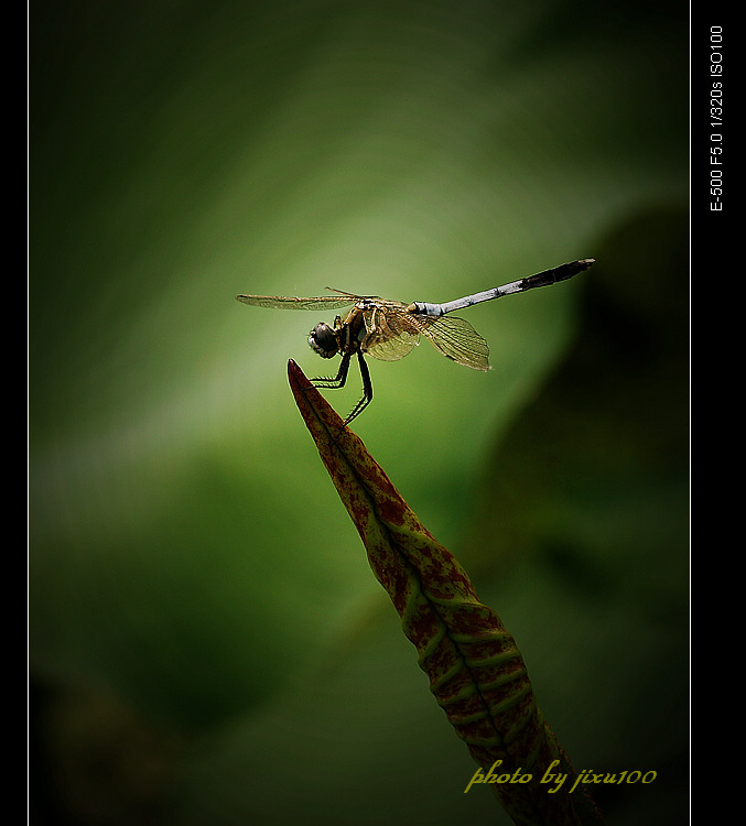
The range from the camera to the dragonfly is 17cm.
